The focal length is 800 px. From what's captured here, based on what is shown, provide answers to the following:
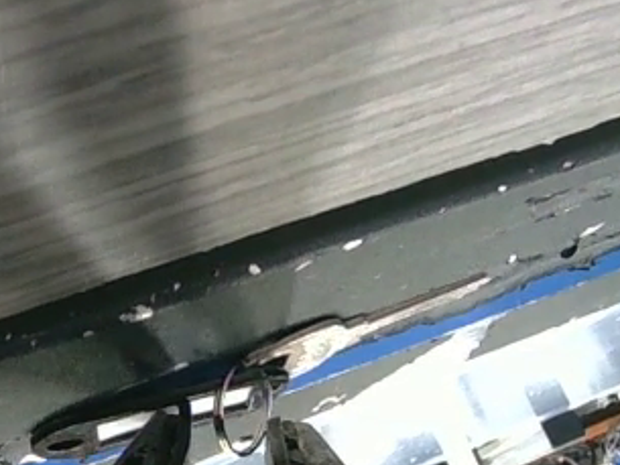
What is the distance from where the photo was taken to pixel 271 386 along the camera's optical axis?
0.147 metres

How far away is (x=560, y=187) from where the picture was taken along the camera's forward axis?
0.129m

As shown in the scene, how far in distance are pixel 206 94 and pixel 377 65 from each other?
1.7 centimetres

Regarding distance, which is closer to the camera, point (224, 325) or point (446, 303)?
point (224, 325)

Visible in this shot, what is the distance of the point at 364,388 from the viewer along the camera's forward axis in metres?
0.195

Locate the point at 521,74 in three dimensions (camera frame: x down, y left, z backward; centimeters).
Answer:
(-1.7, -2.2, -8.9)

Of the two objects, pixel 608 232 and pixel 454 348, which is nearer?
pixel 608 232

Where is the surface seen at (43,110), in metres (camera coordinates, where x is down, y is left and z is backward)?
(-0.009, 0.020, -0.061)

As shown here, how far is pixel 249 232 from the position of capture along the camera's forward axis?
96 millimetres

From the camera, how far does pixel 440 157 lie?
0.100 m

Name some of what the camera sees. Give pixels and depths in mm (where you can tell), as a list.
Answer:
- black strip (574, 204): 141 mm
- small ring (242, 409)

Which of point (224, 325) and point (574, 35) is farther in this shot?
point (224, 325)

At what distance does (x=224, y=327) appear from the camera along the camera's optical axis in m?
0.124

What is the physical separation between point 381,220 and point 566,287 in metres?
0.084

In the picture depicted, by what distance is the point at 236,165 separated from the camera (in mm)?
81

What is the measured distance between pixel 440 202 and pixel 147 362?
51 millimetres

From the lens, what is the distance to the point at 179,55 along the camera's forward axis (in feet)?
0.205
